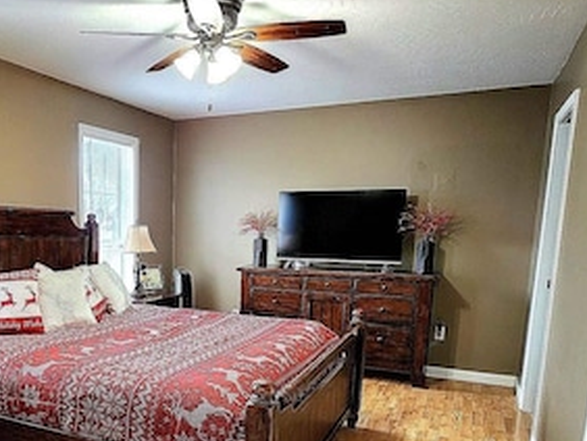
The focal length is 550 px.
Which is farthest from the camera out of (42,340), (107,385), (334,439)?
(334,439)

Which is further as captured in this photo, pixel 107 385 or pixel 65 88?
pixel 65 88

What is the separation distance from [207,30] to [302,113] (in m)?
2.81

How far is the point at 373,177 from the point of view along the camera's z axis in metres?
5.53

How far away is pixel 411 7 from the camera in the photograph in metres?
3.30

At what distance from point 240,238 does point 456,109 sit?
7.35ft

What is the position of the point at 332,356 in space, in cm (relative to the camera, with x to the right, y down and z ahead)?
(19, 77, 308)

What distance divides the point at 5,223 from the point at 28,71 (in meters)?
1.19

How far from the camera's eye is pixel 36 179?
403 cm

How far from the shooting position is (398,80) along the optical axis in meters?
4.79

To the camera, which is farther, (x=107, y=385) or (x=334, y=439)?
(x=334, y=439)

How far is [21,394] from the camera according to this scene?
7.32ft

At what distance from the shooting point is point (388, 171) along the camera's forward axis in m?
5.49

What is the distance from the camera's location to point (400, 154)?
5457mm

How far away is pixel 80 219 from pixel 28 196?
612 mm

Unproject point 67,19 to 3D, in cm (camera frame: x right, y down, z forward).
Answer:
(-129, -112, 309)

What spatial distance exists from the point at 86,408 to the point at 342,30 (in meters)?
2.07

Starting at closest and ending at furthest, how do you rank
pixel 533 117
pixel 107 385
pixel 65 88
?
pixel 107 385 < pixel 65 88 < pixel 533 117

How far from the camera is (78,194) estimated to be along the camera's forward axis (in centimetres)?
450

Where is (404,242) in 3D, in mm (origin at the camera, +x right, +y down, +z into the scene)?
(934, 250, 5422)

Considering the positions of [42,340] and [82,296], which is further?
[82,296]

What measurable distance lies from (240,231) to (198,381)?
3753 millimetres

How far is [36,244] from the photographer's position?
3.81 metres
